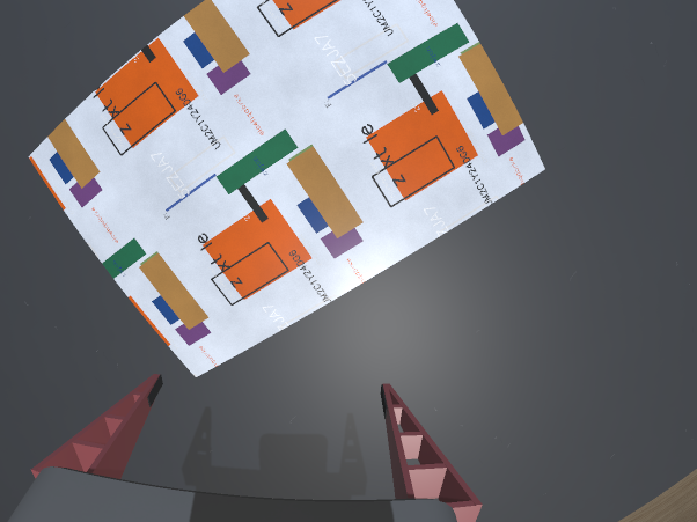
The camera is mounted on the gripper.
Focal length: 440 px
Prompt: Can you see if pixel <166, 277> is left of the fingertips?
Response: yes

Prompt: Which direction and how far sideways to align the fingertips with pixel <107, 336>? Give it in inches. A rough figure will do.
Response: 6 in left.

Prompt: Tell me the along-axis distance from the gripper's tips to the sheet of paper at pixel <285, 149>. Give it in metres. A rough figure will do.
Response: Approximately 0.11 m.

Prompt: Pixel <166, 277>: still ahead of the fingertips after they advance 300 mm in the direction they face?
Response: no

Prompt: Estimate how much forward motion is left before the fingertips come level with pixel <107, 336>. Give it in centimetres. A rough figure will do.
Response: 11 cm forward.

